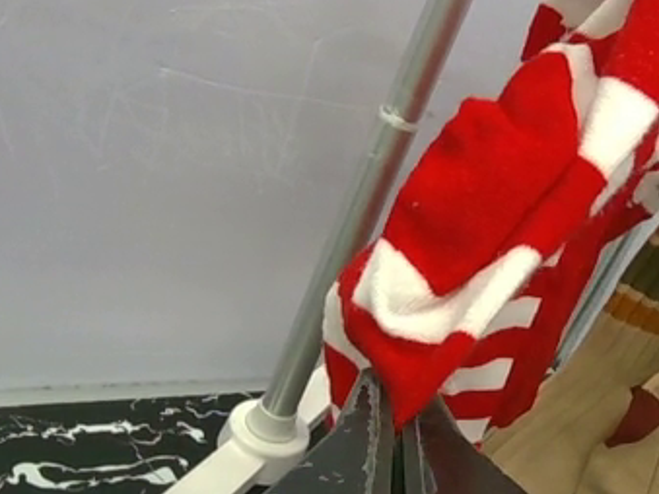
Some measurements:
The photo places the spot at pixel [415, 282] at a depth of 12.5 cm.
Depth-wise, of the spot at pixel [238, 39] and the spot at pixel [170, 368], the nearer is the spot at pixel [238, 39].
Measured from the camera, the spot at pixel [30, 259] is 52.2 cm away.
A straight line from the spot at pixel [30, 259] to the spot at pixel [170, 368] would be 13.2 cm long.
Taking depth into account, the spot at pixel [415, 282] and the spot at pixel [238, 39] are 41.0 cm apart.
